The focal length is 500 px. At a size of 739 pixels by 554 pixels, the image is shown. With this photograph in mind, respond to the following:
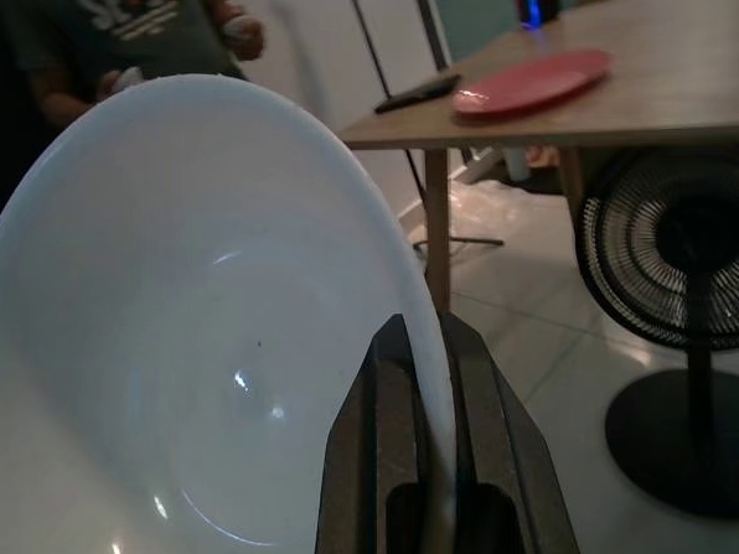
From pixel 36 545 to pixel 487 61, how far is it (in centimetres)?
100.9

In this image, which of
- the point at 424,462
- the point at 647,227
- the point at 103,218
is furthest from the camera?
the point at 647,227

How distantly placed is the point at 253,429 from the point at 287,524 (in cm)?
2.4

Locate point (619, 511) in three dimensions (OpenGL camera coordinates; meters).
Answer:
(0.427, -0.401, -0.873)

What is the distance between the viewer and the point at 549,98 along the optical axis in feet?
2.067

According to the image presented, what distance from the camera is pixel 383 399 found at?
0.071 metres

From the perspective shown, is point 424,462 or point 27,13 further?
point 27,13

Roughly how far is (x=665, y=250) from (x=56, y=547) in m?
0.745

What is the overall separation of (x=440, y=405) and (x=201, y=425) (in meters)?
0.088

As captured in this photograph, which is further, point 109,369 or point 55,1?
point 55,1

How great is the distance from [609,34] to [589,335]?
26.65 inches

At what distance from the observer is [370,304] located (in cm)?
10.9

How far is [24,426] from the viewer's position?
0.132m

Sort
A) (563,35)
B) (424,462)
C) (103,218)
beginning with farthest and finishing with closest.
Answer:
(563,35), (103,218), (424,462)

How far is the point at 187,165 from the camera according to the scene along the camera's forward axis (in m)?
0.119

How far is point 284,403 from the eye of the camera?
0.127m

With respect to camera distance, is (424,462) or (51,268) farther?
(51,268)

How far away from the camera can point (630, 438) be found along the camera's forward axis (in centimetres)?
93.0

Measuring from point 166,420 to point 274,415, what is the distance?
0.112 feet

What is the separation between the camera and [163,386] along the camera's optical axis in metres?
0.140

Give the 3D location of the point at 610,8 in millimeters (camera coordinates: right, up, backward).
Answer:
(494, 551, -1016)

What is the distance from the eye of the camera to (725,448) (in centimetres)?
86.5

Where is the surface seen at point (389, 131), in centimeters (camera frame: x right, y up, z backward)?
(3.3, 23.4, -80.5)
